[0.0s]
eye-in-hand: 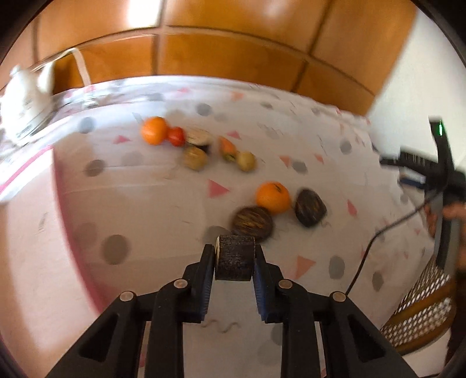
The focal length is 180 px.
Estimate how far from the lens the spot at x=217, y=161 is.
~0.244 m
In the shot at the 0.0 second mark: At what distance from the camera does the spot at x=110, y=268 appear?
~0.132 m
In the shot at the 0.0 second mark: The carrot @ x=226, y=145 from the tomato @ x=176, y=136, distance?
~0.072 m
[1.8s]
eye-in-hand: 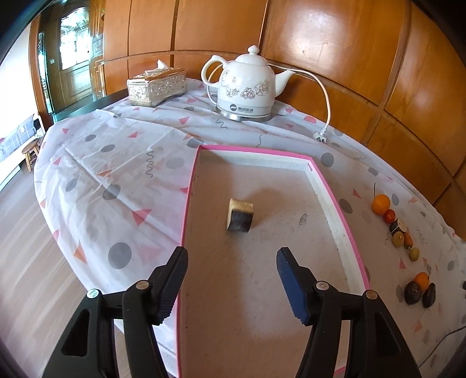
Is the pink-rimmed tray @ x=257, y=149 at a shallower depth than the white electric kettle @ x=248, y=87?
Yes
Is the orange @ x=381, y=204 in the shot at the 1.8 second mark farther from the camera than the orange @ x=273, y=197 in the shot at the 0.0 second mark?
Yes
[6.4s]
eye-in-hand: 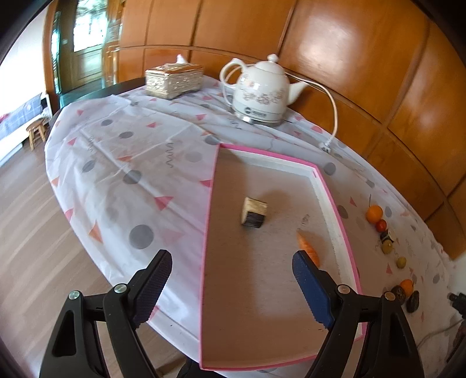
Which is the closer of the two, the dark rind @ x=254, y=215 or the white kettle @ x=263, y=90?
The dark rind
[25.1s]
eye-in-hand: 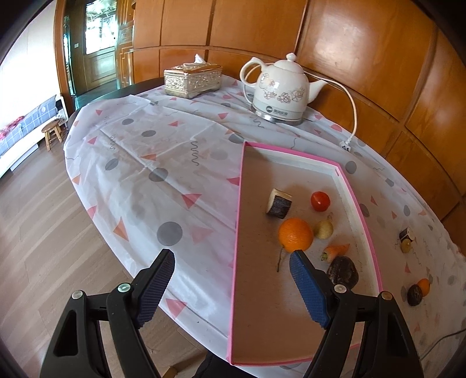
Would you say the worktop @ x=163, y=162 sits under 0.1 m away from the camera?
No
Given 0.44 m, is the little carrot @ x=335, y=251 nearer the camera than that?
Yes
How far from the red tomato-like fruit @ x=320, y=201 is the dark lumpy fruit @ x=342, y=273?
~0.111 m
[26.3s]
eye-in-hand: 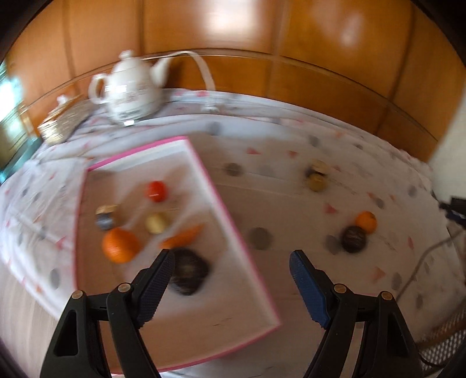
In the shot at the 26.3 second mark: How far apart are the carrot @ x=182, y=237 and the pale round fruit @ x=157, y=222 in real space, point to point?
~0.034 m
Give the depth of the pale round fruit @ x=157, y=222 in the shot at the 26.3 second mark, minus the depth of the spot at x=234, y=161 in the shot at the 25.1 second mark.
-0.109 m
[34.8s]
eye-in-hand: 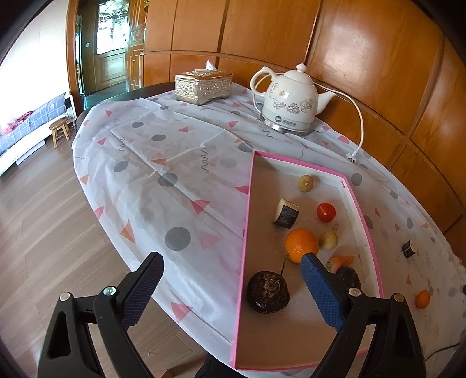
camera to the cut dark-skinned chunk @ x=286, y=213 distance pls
~0.211 m
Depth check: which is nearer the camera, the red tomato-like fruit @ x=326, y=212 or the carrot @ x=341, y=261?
The carrot
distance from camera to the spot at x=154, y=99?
~0.516 m
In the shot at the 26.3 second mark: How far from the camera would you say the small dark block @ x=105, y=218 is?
~0.176 m
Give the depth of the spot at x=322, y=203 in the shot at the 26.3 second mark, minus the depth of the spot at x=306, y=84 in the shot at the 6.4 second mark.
-0.108 m
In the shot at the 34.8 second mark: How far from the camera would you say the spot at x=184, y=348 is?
~0.466 m
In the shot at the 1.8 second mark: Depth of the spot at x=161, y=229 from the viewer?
~0.191 m
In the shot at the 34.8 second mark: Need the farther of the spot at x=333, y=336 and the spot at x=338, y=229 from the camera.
The spot at x=338, y=229
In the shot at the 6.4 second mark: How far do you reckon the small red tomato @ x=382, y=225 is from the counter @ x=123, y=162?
~0.519 m
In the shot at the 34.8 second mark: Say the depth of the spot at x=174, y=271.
~0.182 m
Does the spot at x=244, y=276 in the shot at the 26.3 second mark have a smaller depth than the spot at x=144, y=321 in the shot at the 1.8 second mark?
No
